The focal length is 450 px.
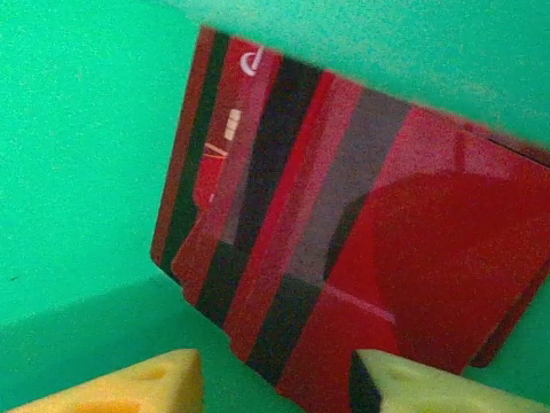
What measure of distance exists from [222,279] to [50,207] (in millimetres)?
53

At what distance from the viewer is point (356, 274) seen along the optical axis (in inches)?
4.41

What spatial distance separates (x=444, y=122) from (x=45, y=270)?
11.4 centimetres

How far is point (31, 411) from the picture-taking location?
0.217 ft

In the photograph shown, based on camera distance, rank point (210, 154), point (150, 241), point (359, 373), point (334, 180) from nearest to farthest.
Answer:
point (359, 373) → point (334, 180) → point (210, 154) → point (150, 241)

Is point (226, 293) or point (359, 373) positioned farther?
point (226, 293)

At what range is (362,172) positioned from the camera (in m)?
0.106

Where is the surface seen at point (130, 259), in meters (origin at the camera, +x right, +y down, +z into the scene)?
(-0.049, 0.018, 0.152)

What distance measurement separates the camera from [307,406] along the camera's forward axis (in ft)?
0.422

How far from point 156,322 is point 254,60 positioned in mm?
85

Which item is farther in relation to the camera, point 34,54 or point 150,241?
point 150,241

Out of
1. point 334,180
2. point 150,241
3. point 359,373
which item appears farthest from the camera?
point 150,241

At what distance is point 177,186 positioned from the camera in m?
0.143

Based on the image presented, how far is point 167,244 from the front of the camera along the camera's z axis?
0.151 meters

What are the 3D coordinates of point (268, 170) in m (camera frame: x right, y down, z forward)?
(-0.002, -0.010, 0.121)

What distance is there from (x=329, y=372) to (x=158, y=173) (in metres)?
0.078

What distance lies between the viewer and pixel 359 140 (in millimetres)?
105

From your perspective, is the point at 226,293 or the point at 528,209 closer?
the point at 528,209

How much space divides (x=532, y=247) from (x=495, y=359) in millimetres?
27

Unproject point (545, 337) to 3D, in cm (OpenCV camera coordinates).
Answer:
(5.5, 2.6, 9.1)

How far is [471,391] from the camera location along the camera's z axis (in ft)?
0.233

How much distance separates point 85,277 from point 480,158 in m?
0.118

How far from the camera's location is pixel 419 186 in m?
0.099
